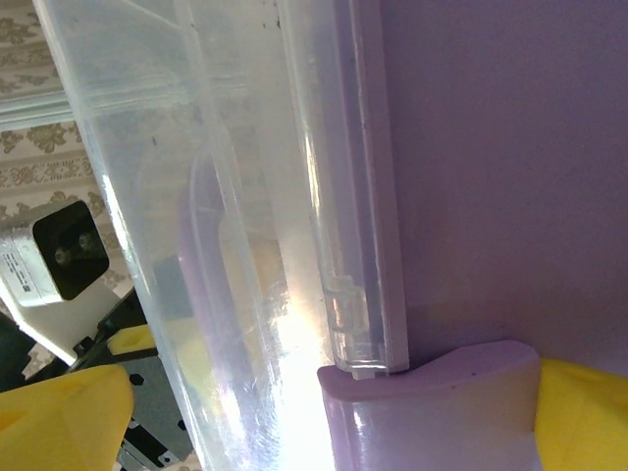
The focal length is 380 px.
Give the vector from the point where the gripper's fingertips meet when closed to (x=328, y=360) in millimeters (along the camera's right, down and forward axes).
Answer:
(1, -6, -3)

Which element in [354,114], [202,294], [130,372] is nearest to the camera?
[354,114]

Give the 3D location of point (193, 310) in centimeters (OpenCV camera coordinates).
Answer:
(-3.4, 2.1, 10.5)

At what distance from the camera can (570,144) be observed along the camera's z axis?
76 millimetres

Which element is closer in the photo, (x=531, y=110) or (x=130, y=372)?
(x=531, y=110)

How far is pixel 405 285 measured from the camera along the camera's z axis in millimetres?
81

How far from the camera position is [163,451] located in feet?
0.514

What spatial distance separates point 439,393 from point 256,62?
0.077 metres

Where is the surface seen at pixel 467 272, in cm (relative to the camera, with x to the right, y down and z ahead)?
(3.2, 0.8, 8.1)

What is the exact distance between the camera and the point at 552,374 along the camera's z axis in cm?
8.1

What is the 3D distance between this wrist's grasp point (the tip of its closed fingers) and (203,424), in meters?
0.049

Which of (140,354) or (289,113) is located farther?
(140,354)

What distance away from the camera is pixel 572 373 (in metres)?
0.080

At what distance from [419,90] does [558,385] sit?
0.066m

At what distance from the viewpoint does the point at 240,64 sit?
0.256ft

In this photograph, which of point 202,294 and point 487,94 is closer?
point 487,94

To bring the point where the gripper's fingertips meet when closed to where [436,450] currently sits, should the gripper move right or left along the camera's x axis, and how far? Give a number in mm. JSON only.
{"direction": "right", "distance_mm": 24}

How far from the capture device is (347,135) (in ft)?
0.235

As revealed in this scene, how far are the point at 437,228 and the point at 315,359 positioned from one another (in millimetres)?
42

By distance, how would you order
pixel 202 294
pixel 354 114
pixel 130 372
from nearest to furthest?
pixel 354 114 → pixel 202 294 → pixel 130 372

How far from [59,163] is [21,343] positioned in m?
0.591

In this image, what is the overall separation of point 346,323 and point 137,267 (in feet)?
0.195

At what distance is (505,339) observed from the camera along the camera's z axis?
3.35 inches

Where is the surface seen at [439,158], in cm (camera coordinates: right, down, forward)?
(2.4, -1.5, 7.5)

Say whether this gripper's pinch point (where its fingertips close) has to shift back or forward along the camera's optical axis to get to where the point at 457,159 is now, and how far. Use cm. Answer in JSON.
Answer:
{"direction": "back", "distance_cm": 1.8}

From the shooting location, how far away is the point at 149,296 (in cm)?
10.6
